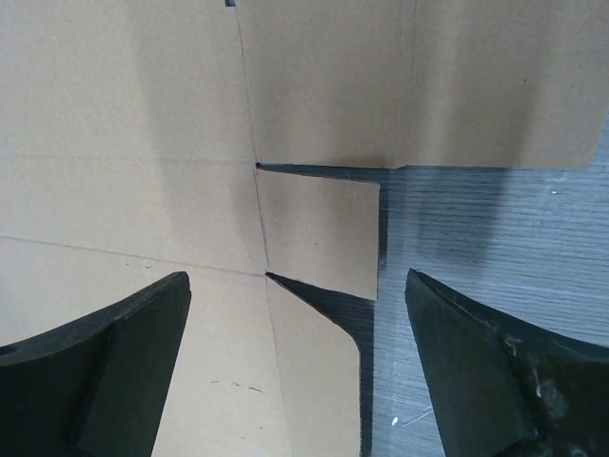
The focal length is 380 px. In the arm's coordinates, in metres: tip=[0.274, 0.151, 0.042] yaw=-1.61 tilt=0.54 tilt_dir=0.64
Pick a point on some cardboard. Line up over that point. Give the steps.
Cardboard: at (320, 221)
Where the gripper would land: (315, 246)
Error right in the image ~ 0.001 m
Error up in the image ~ 0.013 m
Image right, in the arm's axes = (cos(yaw), sin(yaw)) = (cos(-1.61), sin(-1.61)) = (-0.039, -0.999)
Image up, in the arm's axes = (-sin(yaw), cos(yaw)) = (0.999, -0.039)
Move = error right * image right + error up * image up = 0.001 * (-0.039, -0.999) + 0.013 * (0.999, -0.039) = (0.013, -0.002) m
Target = tip + move = (0.274, 0.151) + (0.013, -0.002) = (0.287, 0.149) m
Distance to move = sqrt(0.013**2 + (-0.002)**2) = 0.013 m
Lined up before the move (within 0.02 m)? 0.013 < 0.02, so yes
